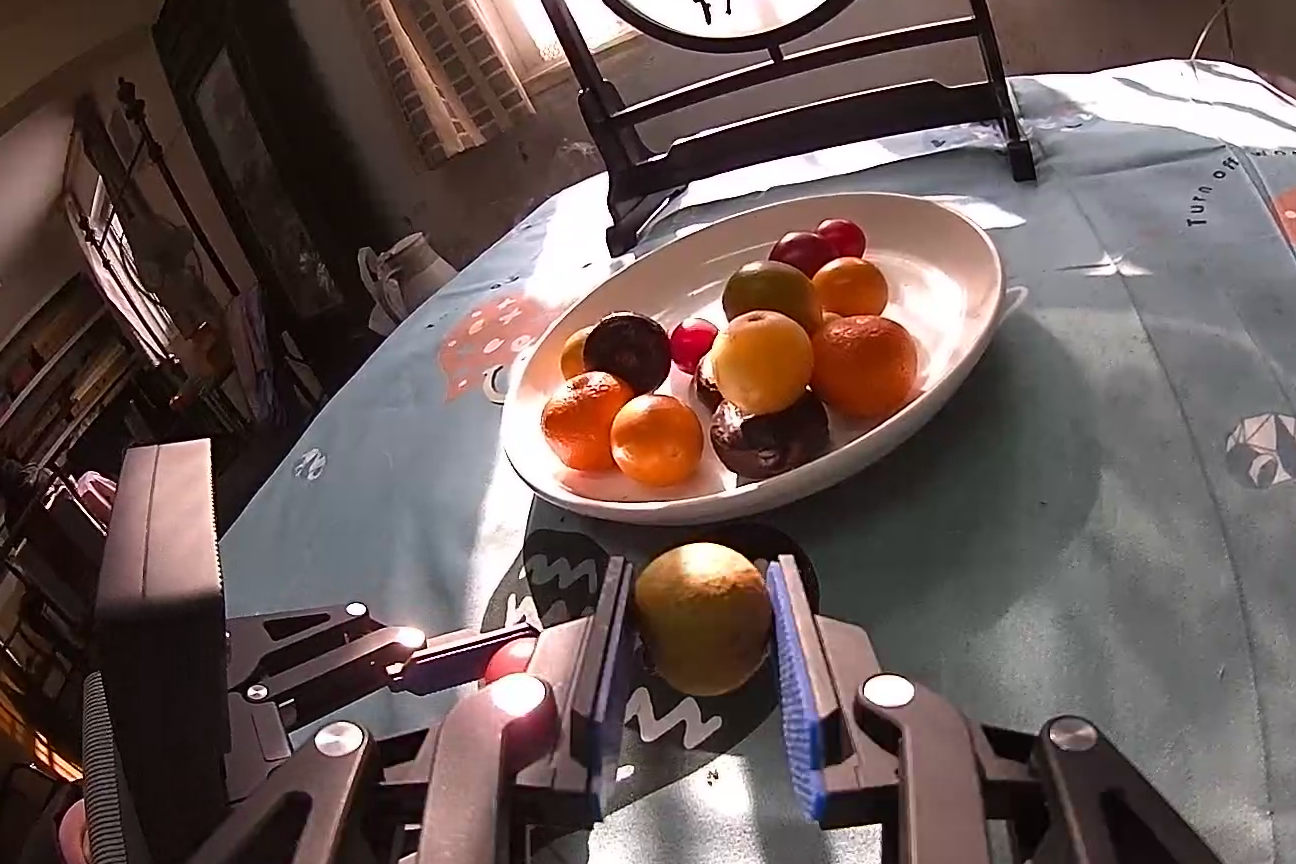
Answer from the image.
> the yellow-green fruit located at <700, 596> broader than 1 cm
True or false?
True.
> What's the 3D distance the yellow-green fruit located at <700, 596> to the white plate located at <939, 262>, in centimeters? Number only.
24.9
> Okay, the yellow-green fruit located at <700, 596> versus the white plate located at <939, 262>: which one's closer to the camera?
yellow-green fruit
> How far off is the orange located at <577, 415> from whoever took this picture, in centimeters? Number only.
26.2
